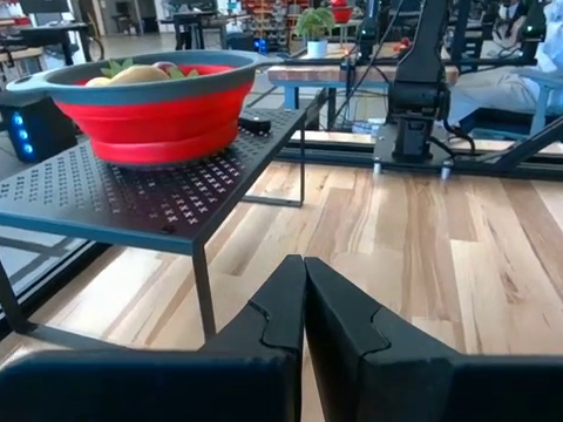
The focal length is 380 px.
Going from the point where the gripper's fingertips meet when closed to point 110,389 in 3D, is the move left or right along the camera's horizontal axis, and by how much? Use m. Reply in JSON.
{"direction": "left", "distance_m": 0.022}

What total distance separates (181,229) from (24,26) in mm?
4150

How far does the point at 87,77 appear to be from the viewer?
15.12 inches

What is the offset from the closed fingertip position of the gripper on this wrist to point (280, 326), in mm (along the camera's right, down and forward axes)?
(-7, 0, -44)

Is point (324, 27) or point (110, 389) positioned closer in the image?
point (110, 389)

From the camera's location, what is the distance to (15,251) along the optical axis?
6.400 feet

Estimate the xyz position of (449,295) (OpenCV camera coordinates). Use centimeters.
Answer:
(16.7, 8.5, 38.2)

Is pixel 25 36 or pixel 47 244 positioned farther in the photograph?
pixel 25 36

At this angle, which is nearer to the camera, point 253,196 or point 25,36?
point 253,196

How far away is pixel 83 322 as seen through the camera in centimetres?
36.1

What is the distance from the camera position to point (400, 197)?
568 mm

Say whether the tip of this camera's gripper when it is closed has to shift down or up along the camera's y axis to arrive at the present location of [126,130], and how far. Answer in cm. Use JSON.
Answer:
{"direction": "up", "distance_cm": 8.4}

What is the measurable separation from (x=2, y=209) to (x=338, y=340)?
0.310 m

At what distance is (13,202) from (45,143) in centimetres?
321.6

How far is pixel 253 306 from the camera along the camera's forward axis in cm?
7.4

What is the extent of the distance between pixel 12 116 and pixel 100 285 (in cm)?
312.8

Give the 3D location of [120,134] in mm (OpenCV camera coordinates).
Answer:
(-130, -62, 302)

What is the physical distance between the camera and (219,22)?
427.6 centimetres

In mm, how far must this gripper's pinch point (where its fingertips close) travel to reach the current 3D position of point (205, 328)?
187

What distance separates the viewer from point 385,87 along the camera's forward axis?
61.20 inches

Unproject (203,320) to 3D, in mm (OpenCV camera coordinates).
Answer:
(-56, 78, 270)

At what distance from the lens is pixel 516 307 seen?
364 millimetres

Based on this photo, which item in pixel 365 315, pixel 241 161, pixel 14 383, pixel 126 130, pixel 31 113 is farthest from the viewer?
pixel 31 113

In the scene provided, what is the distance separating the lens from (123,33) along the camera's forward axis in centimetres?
426.2

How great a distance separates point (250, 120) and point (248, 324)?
38.2cm

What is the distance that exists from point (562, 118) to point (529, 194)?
0.130 m

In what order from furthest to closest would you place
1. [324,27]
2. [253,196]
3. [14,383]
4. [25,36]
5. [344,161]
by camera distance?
[25,36]
[324,27]
[344,161]
[253,196]
[14,383]
